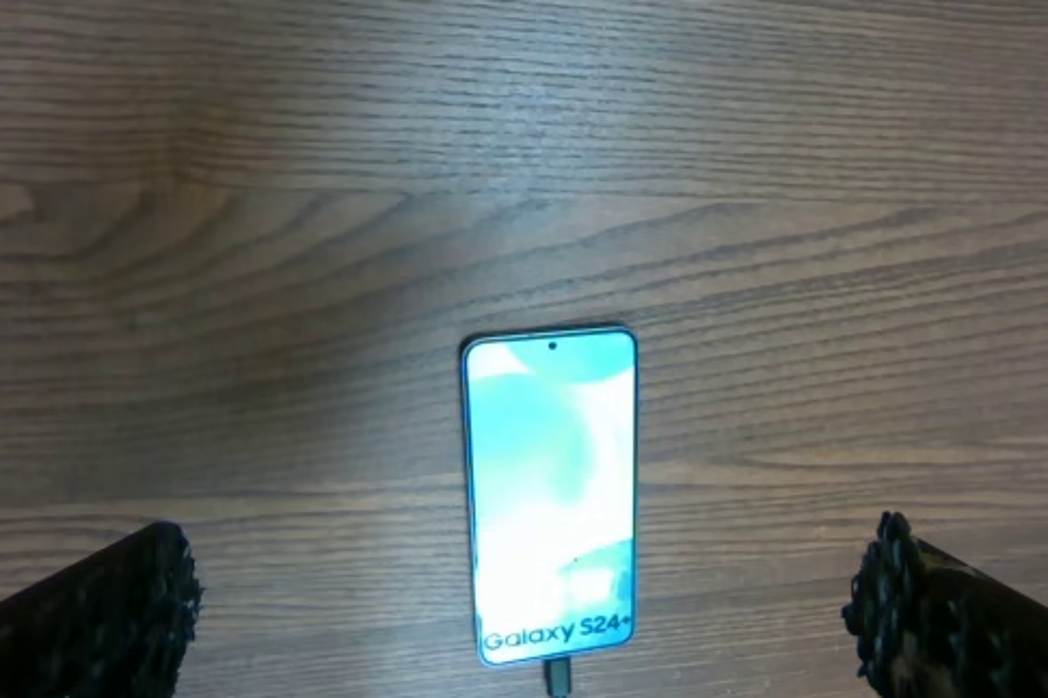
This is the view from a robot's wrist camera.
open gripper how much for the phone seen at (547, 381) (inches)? 2.9
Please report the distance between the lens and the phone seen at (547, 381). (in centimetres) 29.4
